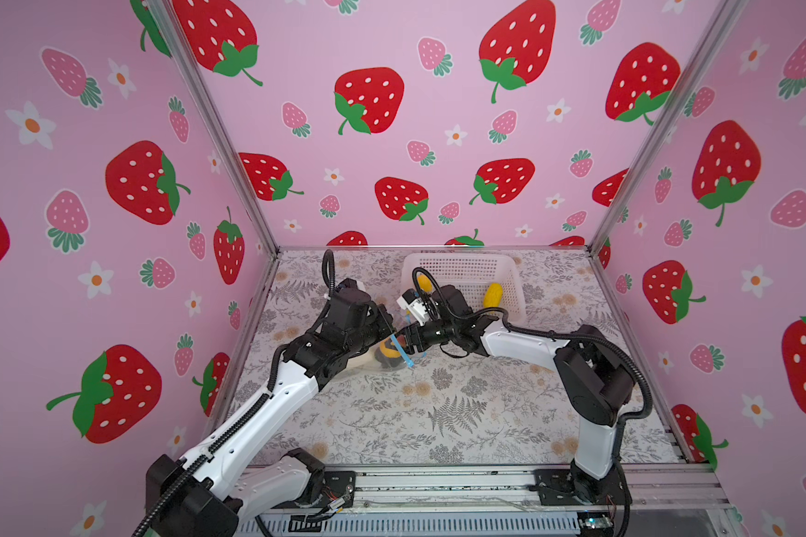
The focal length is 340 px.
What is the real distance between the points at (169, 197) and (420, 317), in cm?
63.1
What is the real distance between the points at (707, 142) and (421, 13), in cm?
72.5
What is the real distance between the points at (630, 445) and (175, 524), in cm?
91.8
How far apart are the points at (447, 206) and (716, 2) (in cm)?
77.0
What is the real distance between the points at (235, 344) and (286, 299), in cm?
19.9
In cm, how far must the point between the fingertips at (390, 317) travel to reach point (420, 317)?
7.1
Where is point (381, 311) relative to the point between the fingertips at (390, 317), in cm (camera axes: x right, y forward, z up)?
-1.0, -10.9, 2.4
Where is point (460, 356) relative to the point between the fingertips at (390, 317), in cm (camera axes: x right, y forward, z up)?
16.2, 0.8, -9.2
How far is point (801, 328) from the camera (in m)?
0.59
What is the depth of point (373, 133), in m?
0.95
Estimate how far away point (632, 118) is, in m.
0.92
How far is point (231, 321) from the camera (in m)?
1.01
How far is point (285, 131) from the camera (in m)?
0.94
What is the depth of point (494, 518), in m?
0.72
